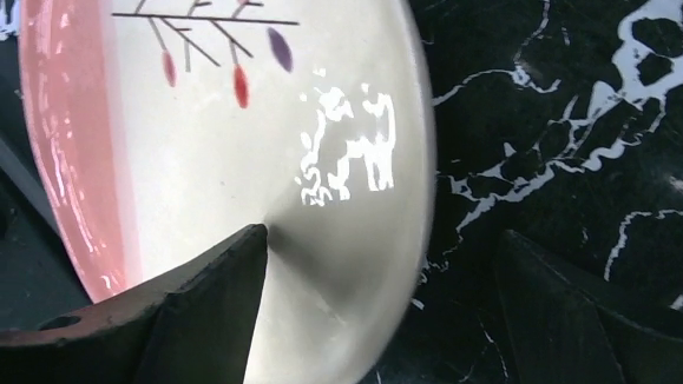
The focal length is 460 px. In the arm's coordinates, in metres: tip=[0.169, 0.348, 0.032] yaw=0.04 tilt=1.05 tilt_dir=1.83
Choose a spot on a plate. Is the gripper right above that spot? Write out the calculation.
Plate: at (236, 128)
Spot straight below the gripper: (397, 242)
Error right in the image: about -0.046 m
Error up in the image: about 0.038 m
Image right, in the arm's axes = (cos(yaw), sin(yaw)) = (cos(0.04), sin(0.04)) = (0.999, 0.040)
Image up, in the arm's axes = (-sin(yaw), cos(yaw)) = (-0.040, 0.999)
Move = error right * image right + error up * image up = -0.046 * (0.999, 0.040) + 0.038 * (-0.040, 0.999) = (-0.047, 0.036) m
Goal = tip + move = (0.169, 0.348) + (-0.047, 0.036) = (0.122, 0.384) m
Distance to move = sqrt((-0.047)^2 + 0.036^2) = 0.059 m
Lined up (within 0.02 m)? 0.059 >= 0.02, so no
